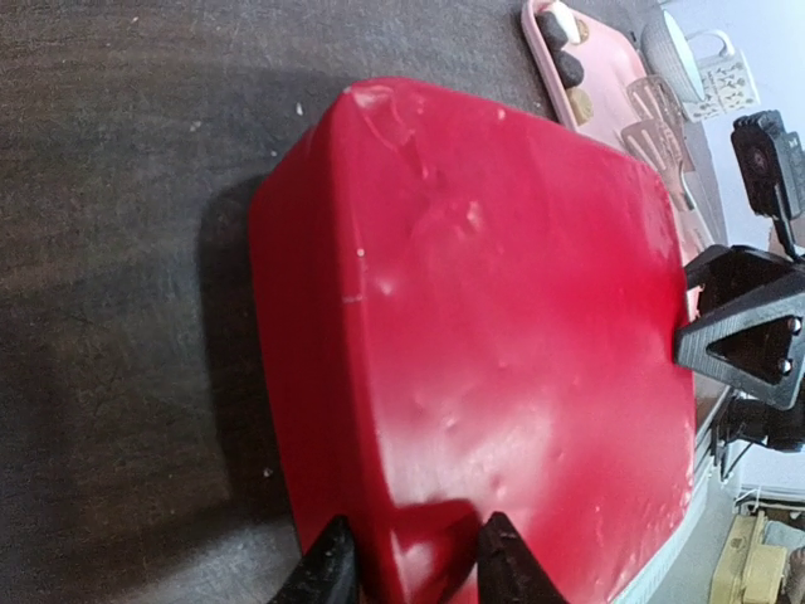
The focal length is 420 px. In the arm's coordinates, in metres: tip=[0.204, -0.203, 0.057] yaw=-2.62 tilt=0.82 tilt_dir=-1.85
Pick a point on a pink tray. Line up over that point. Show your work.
Pink tray: pixel (610, 62)
Where the gripper would land: (418, 534)
Offset right in the image ≈ 0.260 m
Offset up in the image ≈ 0.312 m
Image right, in the arm's axes = (cos(yaw), sin(yaw)) = (cos(-2.62), sin(-2.62)) = (-0.867, -0.498)
Image up, in the arm's axes = (-sin(yaw), cos(yaw)) = (0.498, -0.867)
Move = offset right * image right + offset up * image up = 0.260 * (-0.867, -0.498) + 0.312 * (0.498, -0.867) = (-0.070, -0.400) m
Target = tip + move = (0.204, -0.203) + (-0.070, -0.400) = (0.134, -0.603) m
Distance to move = sqrt((-0.070)^2 + (-0.400)^2) = 0.406 m
Lined up already (within 0.02 m)? 0.406 >= 0.02, so no
